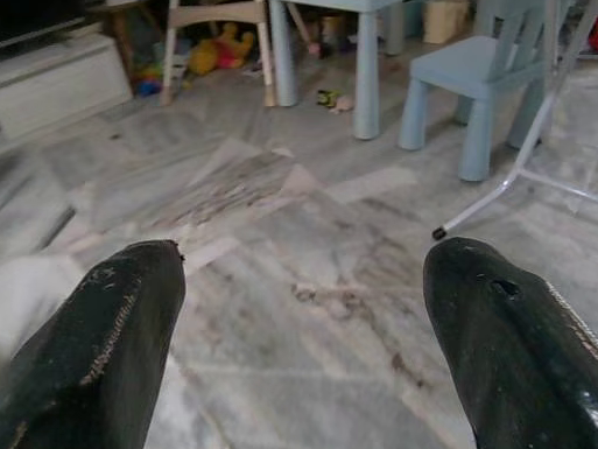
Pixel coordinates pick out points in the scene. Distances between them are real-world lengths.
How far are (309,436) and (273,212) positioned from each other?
2.159ft

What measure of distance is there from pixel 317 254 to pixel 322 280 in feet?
0.297

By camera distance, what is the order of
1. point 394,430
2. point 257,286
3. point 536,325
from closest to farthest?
point 536,325 → point 394,430 → point 257,286

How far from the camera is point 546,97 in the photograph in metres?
1.081

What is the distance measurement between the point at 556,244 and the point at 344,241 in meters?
0.491

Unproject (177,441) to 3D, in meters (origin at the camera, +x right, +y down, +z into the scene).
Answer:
(-0.218, 0.390, 0.835)

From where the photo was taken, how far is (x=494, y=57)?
118.6 cm

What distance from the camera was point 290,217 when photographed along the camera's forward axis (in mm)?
1306

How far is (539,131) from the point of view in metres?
1.101

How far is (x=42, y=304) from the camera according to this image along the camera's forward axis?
1135mm

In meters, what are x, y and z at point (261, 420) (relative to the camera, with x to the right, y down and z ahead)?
(-0.068, 0.355, 0.852)

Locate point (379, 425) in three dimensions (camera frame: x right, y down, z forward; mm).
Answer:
(140, 349, 827)

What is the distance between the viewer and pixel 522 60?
4.060 ft

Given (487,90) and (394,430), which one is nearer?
(394,430)

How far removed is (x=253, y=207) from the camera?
1.364 metres

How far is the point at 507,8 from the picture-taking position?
1.061m

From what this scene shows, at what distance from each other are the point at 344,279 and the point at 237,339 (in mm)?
284

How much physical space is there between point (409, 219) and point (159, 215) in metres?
0.708

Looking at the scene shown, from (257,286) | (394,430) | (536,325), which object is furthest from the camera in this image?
(257,286)

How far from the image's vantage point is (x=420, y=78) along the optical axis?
137.2 cm

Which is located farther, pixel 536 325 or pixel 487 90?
pixel 487 90

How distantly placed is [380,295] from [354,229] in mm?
239

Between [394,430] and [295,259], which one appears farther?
[295,259]
